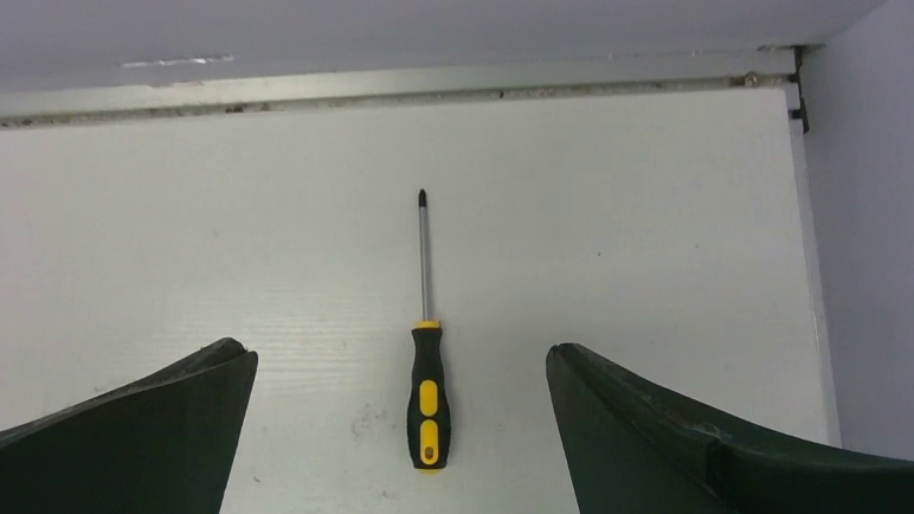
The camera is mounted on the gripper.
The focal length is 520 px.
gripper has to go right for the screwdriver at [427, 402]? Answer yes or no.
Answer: yes
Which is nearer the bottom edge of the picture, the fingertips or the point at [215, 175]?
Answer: the fingertips
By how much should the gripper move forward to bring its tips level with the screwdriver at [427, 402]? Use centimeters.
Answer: 8 centimeters
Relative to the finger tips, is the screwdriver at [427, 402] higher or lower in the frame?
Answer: lower
